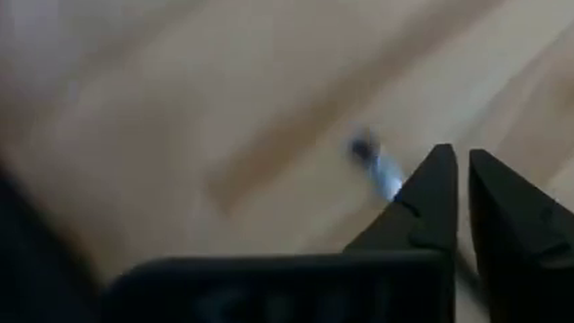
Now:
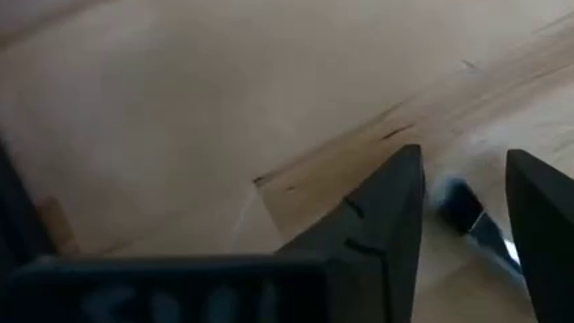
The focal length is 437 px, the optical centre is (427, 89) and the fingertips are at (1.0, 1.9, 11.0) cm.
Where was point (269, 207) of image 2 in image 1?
[213, 193]
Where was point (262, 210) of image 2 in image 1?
[209, 196]
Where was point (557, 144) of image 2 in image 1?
[422, 99]
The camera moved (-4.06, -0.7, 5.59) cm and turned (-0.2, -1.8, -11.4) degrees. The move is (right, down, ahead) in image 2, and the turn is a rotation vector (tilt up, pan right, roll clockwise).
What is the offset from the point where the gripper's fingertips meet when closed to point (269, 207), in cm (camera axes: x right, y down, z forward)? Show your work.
Match in image 1: (213, 193)
Lens distortion: small
With the camera's turn undone = (213, 193) rotated by (0.2, 1.8, 11.4) degrees = (214, 148)
Parallax in y = 148 - 207 = -59 px
Pixels from centre = 148 - 89 = 59 px
Depth = (focal length * move down - pixels from centre * move ahead) / parallax = (437 * (-0.7) - 59 * 5.59) / (-59) = (-305.9 - 329.81) / (-59) = -635.71 / (-59) = 10.8 cm
Right of the camera = (x - centre x) * depth / focal length = (269 - 427) * 10.8 / 437 = -3.9 cm
Down from the camera = (y - centre y) * depth / focal length = (207 - 89) * 10.8 / 437 = 2.9 cm
Offset = (right, down, depth) - fingertips = (-3.9, 2.9, 10.8) - (1.0, 1.9, 11.0) = (-4.9, 1.0, -0.2) cm
Would the fingertips close on that exact spot? maybe
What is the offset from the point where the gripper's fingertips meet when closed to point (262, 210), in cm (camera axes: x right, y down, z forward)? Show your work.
Match in image 1: (209, 196)
Lens distortion: small
With the camera's turn undone = (209, 196) rotated by (0.2, 1.8, 11.4) degrees = (210, 150)
Parallax in y = 150 - 210 = -60 px
Pixels from centre = 150 - 89 = 61 px
Depth = (focal length * move down - pixels from centre * move ahead) / parallax = (437 * (-0.7) - 61 * 5.59) / (-60) = (-305.9 - 340.99) / (-60) = -646.89 / (-60) = 10.8 cm
Right of the camera = (x - centre x) * depth / focal length = (262 - 427) * 10.8 / 437 = -4.1 cm
Down from the camera = (y - centre y) * depth / focal length = (210 - 89) * 10.8 / 437 = 3.0 cm
Offset = (right, down, depth) - fingertips = (-4.1, 3.0, 10.8) - (1.0, 1.9, 11.0) = (-5.1, 1.1, -0.2) cm
Would the fingertips close on that exact spot? no
